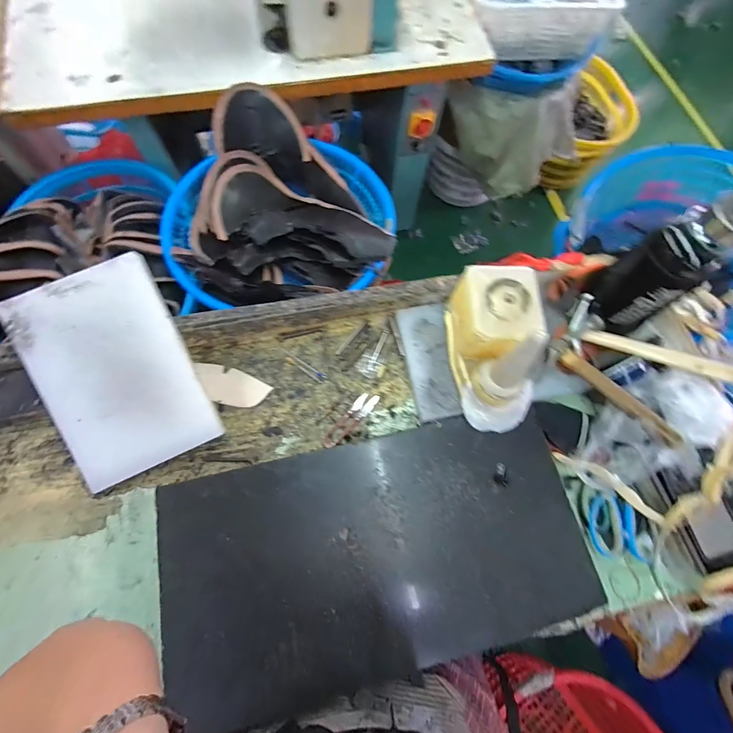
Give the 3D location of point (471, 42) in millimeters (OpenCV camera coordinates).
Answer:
(274, -842, 936)

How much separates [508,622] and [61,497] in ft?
2.216

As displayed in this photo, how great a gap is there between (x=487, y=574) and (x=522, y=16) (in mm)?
1396

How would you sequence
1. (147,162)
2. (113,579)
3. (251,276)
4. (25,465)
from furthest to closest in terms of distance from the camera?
(147,162), (251,276), (25,465), (113,579)

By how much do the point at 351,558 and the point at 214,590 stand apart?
0.188 m

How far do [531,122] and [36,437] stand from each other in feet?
4.917

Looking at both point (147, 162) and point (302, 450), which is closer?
point (302, 450)

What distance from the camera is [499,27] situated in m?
1.014

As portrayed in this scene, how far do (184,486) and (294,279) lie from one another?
1.815 ft

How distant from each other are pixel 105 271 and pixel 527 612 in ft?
2.516

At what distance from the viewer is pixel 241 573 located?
495mm

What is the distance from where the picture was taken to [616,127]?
1527mm

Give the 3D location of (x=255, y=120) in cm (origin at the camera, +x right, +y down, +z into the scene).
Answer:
(-26.8, -59.5, 87.1)

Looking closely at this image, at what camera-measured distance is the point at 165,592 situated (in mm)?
488

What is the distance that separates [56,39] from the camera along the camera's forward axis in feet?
2.801

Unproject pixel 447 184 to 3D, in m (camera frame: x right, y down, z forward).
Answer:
(0.342, -0.765, 1.515)

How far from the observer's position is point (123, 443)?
0.538 metres

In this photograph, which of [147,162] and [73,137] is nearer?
[147,162]

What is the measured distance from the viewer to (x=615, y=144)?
4.978 feet

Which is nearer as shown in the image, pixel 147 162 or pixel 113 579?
pixel 113 579

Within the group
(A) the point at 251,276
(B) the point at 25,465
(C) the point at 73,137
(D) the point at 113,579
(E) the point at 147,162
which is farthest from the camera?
(C) the point at 73,137

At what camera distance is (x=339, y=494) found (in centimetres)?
52.8

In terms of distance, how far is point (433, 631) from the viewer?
48.2 cm
